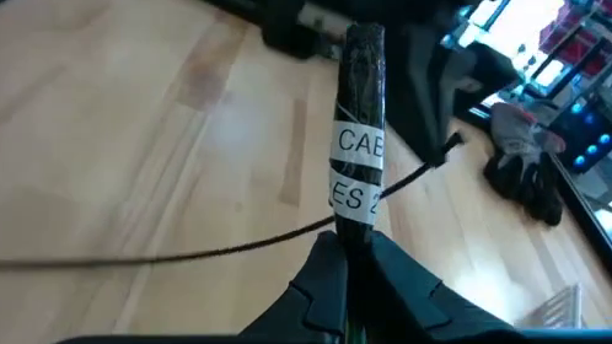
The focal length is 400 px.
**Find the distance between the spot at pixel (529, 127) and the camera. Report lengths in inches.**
approx. 22.8 inches

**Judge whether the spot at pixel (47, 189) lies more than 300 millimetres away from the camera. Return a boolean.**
false

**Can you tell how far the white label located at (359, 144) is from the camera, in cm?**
approx. 9.1 centimetres

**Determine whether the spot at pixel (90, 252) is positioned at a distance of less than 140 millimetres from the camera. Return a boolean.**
false

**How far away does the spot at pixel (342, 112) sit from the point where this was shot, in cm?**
approx. 9.3 centimetres

